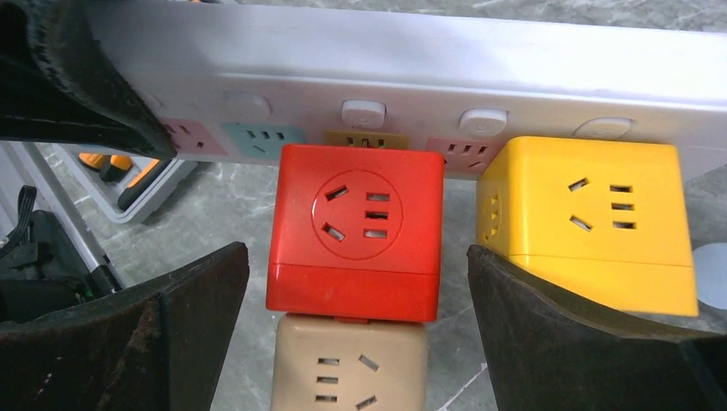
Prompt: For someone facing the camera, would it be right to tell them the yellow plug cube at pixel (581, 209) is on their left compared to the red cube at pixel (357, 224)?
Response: Yes.

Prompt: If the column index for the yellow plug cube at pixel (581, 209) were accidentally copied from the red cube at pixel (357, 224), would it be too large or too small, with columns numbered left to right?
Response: Too small.

